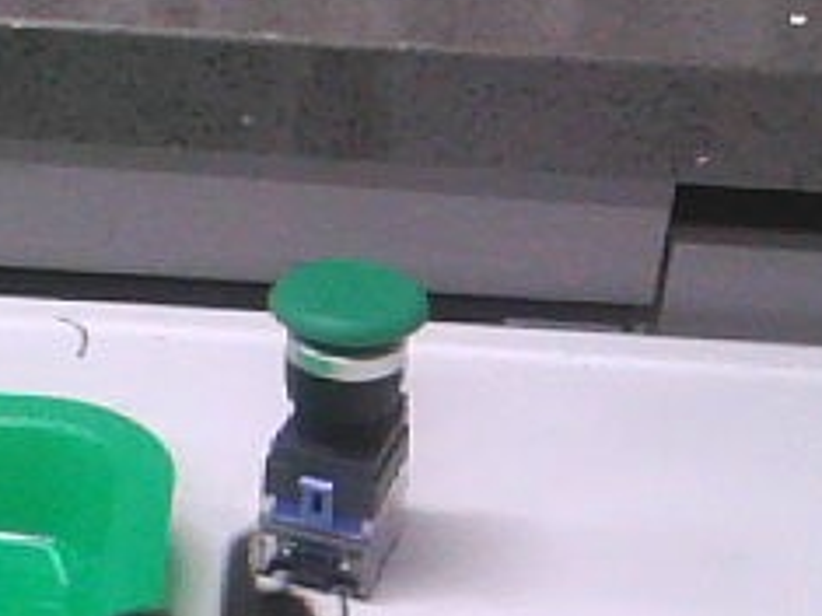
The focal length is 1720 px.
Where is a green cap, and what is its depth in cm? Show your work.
Location: (337, 306)
Edges: (271, 304), (428, 304)
Size in the image = 428 - 271 = 157 px
Real size ~ 3.7 cm
Distance from the camera = focal length * real size / size in the image = 1720 * 3.7 / 157 = 40.5 cm
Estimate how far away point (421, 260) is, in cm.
56.4
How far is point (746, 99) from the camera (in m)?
0.516
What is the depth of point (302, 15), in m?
0.546
